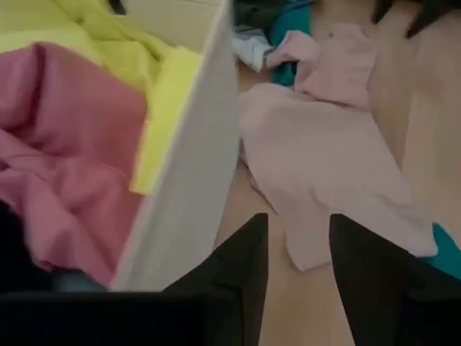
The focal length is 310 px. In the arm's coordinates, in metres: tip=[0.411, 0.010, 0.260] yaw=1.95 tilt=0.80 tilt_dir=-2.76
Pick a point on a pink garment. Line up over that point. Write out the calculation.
Pink garment: at (324, 168)
Where the gripper would land: (284, 296)
Gap right in the picture ≈ 0.051 m
Gap up in the picture ≈ 0.143 m
Picture right, in the arm's axes = (cos(yaw), sin(yaw)) = (cos(1.95), sin(1.95)) = (-0.370, 0.929)
Picture up, in the arm's axes = (-sin(yaw), cos(yaw)) = (-0.929, -0.370)
Move = gap right · picture right + gap up · picture up = 0.051 · (-0.370, 0.929) + 0.143 · (-0.929, -0.370) = (-0.152, -0.006) m
New position = tip + move = (0.411, 0.010) + (-0.152, -0.006) = (0.259, 0.004) m
Length of the move = √((-0.152)² + (-0.006)²) = 0.152 m
Already lined up (within 0.02 m)? 0.152 ≥ 0.02, so no
